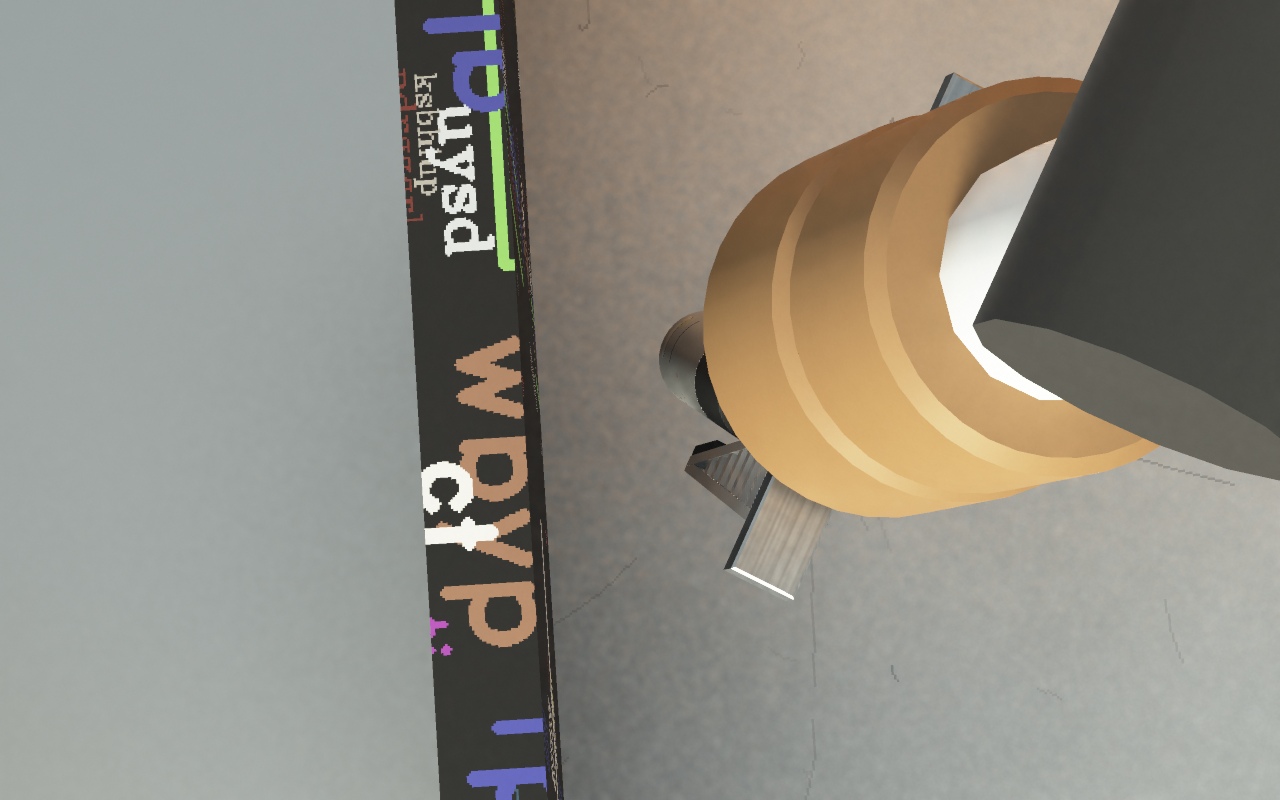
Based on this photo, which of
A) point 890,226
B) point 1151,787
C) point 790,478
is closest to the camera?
point 890,226

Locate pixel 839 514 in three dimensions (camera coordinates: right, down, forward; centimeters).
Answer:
(4.9, 2.8, 115.8)

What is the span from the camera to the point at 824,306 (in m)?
0.818

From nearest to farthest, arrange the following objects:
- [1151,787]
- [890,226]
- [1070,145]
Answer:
[1070,145]
[890,226]
[1151,787]

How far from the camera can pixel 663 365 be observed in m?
1.015

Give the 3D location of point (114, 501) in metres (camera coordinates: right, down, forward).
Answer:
(-0.228, 0.044, 2.053)

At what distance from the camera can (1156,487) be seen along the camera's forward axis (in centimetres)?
115.9

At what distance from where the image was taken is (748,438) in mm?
881

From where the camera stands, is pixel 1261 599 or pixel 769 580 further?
pixel 1261 599

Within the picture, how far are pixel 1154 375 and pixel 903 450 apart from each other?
0.118m

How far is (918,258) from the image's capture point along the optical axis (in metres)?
0.796

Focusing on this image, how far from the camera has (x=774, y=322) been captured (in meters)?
0.843

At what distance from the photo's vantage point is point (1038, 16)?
1178mm

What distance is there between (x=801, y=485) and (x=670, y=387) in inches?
5.41

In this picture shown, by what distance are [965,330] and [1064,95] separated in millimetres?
46

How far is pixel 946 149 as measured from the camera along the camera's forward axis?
0.799 metres

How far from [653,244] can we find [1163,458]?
13.6 centimetres

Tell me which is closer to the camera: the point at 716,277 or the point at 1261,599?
the point at 716,277

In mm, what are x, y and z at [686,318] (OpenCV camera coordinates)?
(10, -18, 1017)

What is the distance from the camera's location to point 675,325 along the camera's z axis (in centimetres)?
101.8

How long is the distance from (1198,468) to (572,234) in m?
0.165

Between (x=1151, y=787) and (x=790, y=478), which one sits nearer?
(x=790, y=478)

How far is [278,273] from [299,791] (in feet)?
0.745
